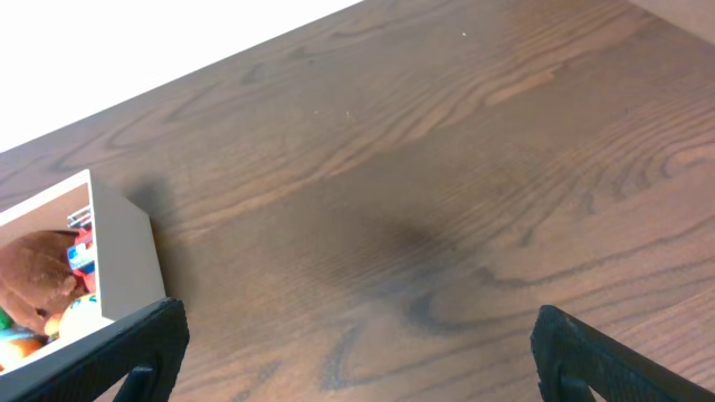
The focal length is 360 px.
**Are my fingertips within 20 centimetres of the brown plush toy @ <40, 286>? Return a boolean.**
false

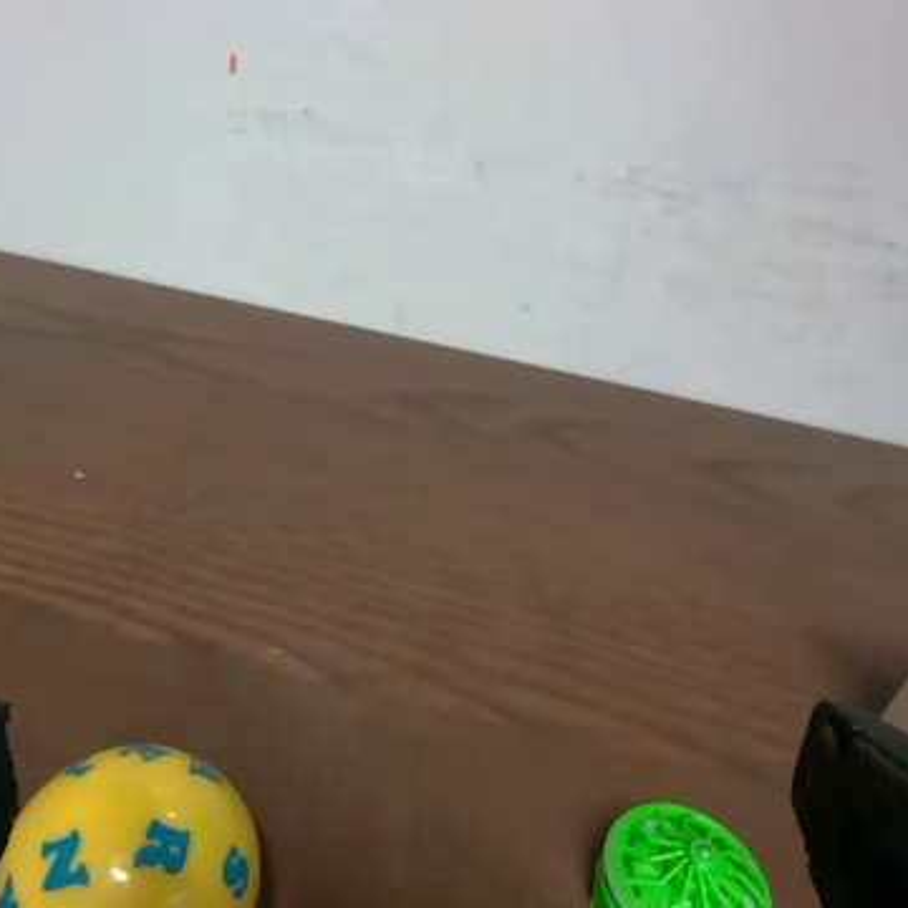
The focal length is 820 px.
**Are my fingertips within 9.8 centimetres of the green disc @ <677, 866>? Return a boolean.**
false

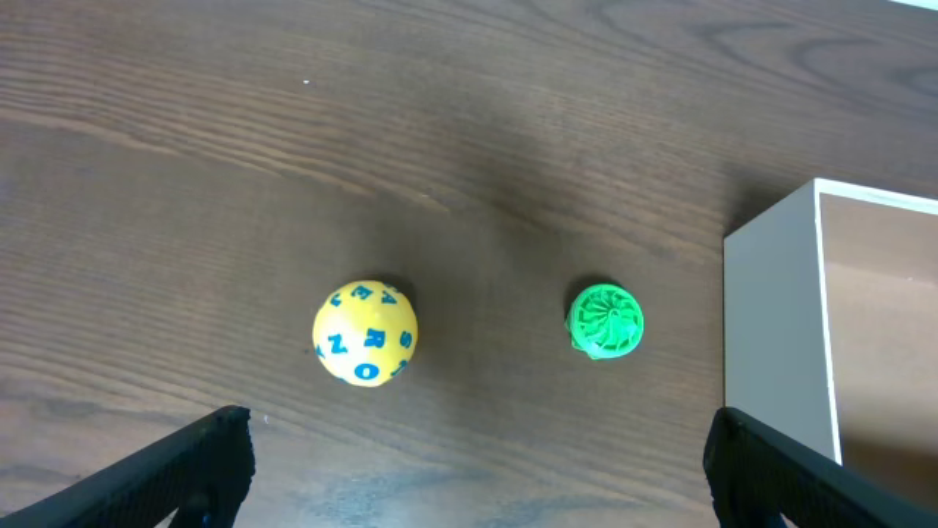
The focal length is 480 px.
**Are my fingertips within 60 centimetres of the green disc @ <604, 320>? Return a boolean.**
true

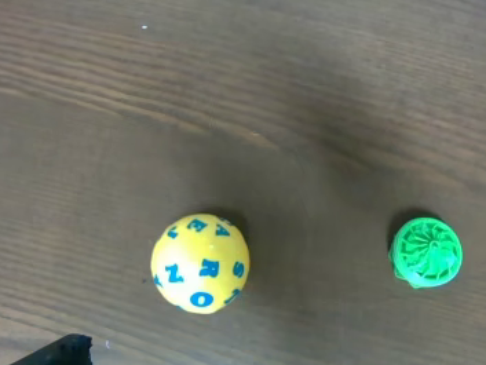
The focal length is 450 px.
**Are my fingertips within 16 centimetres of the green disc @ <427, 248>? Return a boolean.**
false

